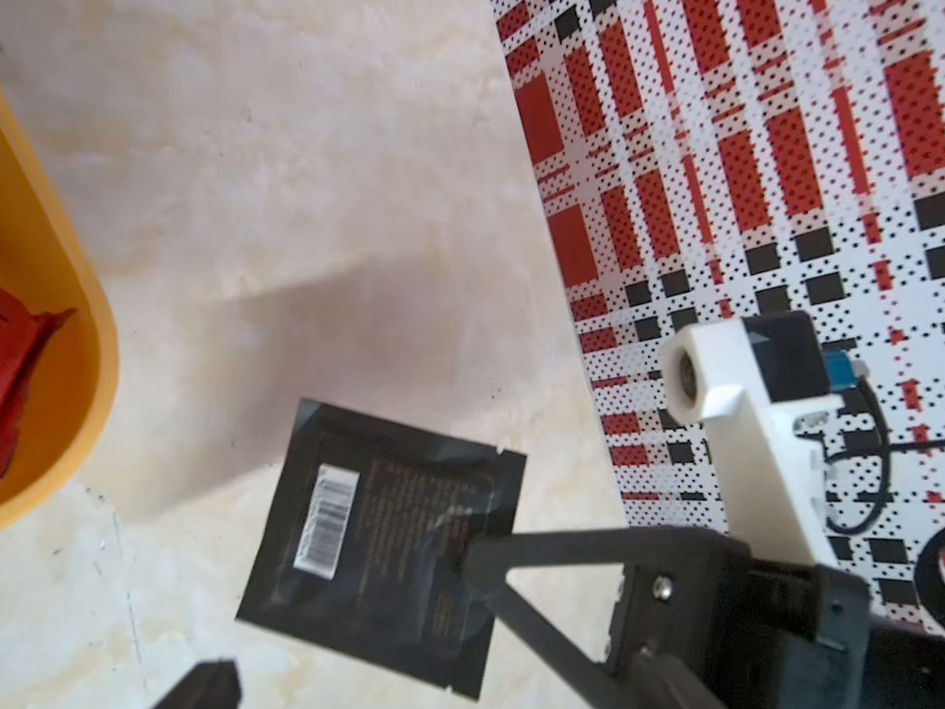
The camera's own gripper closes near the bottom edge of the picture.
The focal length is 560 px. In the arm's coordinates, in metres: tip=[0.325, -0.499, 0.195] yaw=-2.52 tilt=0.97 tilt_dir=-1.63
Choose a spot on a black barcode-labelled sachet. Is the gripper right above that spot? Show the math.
Black barcode-labelled sachet: pixel (337, 482)
Going straight down, the gripper lands at: (122, 586)
Gap right in the image ≈ 0.044 m
Gap up in the image ≈ 0.037 m
Image right, in the arm's axes = (cos(yaw), sin(yaw)) = (cos(-2.52), sin(-2.52)) = (-0.813, -0.582)
Image up, in the arm's axes = (-sin(yaw), cos(yaw)) = (0.582, -0.813)
Move = gap right × image right + gap up × image up = 0.044 × (-0.813, -0.582) + 0.037 × (0.582, -0.813) = (-0.014, -0.056) m
New position = tip + move = (0.325, -0.499) + (-0.014, -0.056) = (0.311, -0.555) m
Length of the move = √((-0.014)² + (-0.056)²) = 0.058 m
Lined up (within 0.02 m)? 0.058 ≥ 0.02, so no
